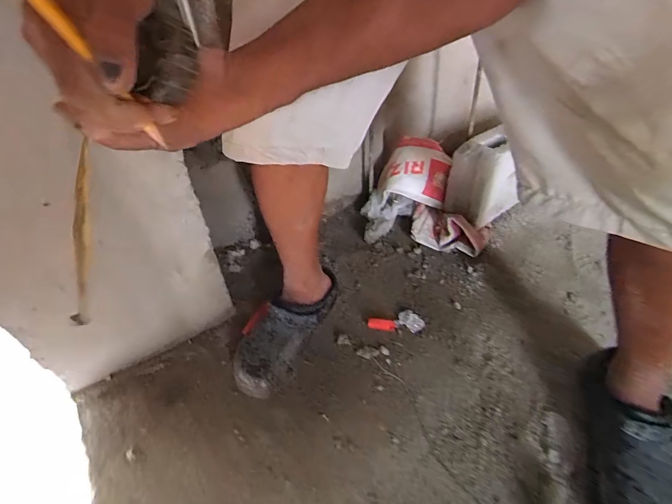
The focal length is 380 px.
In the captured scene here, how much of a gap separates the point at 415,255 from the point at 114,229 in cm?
60.6

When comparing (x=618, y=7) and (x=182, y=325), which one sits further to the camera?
(x=182, y=325)

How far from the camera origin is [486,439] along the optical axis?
1.949 feet

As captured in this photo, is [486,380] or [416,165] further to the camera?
[416,165]

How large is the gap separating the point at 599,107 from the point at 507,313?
1.763 feet

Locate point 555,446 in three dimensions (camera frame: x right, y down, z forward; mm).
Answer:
(333, 294, 578)

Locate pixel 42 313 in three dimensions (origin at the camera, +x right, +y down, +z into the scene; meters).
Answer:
(-0.409, 0.086, 0.532)

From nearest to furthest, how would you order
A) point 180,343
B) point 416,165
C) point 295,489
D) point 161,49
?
point 161,49
point 295,489
point 180,343
point 416,165

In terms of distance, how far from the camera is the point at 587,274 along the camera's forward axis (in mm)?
814

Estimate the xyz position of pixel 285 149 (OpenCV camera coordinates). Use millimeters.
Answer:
(-66, -134, 497)

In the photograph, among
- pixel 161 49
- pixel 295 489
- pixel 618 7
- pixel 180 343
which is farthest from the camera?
pixel 180 343

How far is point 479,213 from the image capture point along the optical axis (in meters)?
0.901

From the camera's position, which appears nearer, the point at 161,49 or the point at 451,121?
the point at 161,49

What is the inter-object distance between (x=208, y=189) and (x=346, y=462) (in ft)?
1.754

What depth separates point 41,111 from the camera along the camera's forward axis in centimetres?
38.8

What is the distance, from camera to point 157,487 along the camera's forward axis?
565 millimetres

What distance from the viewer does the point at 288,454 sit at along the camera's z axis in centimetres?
59.1

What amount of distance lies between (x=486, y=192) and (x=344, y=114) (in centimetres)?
50.9

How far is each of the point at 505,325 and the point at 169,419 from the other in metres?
0.635

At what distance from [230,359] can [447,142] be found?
768 millimetres

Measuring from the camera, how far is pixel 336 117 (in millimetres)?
494

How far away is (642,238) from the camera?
37.8 cm

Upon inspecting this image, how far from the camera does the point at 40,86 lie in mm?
377
